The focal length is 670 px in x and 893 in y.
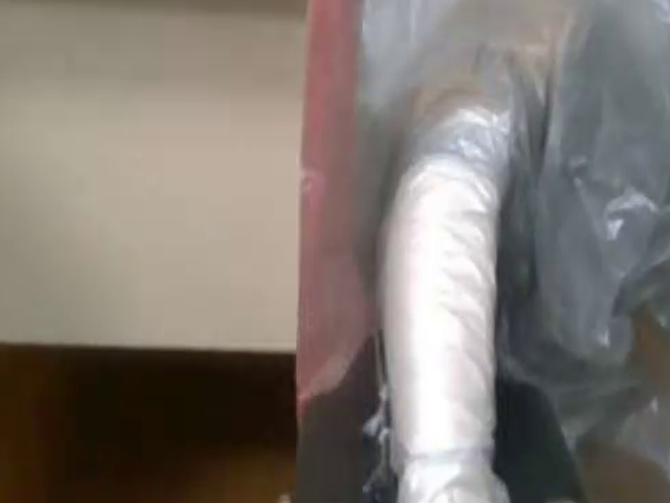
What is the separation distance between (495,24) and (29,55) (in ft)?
0.81

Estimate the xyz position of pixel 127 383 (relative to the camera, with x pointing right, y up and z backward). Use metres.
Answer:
(-0.208, -0.101, -0.679)

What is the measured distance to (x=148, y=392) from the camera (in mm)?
674

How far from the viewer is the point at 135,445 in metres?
0.62

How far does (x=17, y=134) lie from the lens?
0.33 metres

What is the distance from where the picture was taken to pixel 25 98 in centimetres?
31.9

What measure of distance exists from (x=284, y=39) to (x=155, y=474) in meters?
0.39

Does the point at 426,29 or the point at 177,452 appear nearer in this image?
the point at 426,29

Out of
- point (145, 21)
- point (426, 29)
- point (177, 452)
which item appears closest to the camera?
point (426, 29)

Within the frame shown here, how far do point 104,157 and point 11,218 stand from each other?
54 mm

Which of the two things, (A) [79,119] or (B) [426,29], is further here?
(A) [79,119]

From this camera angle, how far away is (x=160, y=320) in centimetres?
36.2

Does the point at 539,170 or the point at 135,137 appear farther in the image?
the point at 135,137

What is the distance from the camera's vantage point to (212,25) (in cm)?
30.9

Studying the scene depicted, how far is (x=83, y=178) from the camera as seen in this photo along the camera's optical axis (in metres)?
0.33

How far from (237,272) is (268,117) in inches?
2.56

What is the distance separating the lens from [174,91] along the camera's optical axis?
319 millimetres

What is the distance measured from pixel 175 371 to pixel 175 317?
35.4cm

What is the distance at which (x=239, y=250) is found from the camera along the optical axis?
34.8 cm

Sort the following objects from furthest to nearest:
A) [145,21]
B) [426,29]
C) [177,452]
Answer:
[177,452]
[145,21]
[426,29]

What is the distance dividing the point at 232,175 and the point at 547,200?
0.22 metres

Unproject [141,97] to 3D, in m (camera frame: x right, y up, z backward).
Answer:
(-0.089, 0.053, -0.320)

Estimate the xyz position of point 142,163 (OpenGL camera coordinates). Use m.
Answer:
(-0.092, 0.031, -0.331)
